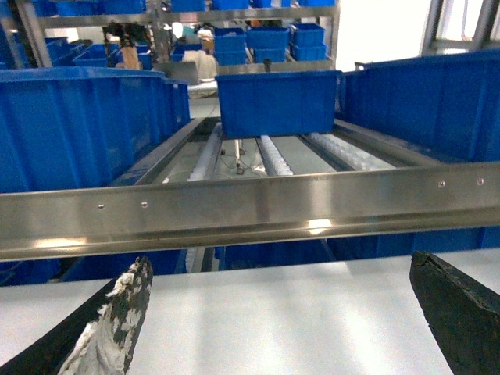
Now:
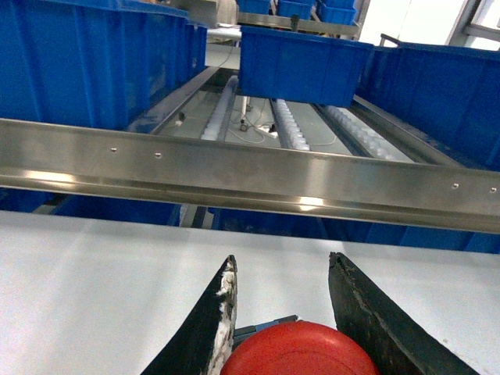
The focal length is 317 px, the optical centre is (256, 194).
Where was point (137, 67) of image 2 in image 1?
[117, 127]
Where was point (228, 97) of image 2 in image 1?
[213, 142]
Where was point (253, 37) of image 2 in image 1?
[228, 83]
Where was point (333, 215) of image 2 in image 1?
[327, 234]
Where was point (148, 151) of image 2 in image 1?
[134, 202]
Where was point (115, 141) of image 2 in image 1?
[101, 198]
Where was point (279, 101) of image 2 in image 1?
[263, 137]
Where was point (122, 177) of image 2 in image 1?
[113, 232]
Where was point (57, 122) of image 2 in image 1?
[45, 189]
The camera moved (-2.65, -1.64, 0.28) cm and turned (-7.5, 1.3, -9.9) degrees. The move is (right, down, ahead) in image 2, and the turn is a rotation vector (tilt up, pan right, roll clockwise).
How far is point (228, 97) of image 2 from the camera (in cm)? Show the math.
In image 1: (213, 142)
Lens distortion: small
With the camera's turn undone = (213, 142) rotated by (7.5, -1.3, 9.9) degrees = (218, 91)
Shift in x = 218 - 228 = -10 px
Pixels from centre = 218 - 256 = -38 px
Depth = (focal length * move right - pixels from centre * move ahead) / shift = (317 * (-2.65) - (-38) * 0.28) / (-10) = (-840.05 - (-10.64)) / (-10) = -829.41 / (-10) = 82.9 cm
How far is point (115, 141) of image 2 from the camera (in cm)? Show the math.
In image 1: (101, 198)
Lens distortion: small
With the camera's turn undone = (101, 198) rotated by (7.5, -1.3, 9.9) degrees = (95, 128)
Shift in x = 95 - 115 = -20 px
Pixels from centre = 95 - 256 = -161 px
Depth = (focal length * move right - pixels from centre * move ahead) / shift = (317 * (-2.65) - (-161) * 0.28) / (-20) = (-840.05 - (-45.08)) / (-20) = -794.97 / (-20) = 39.7 cm
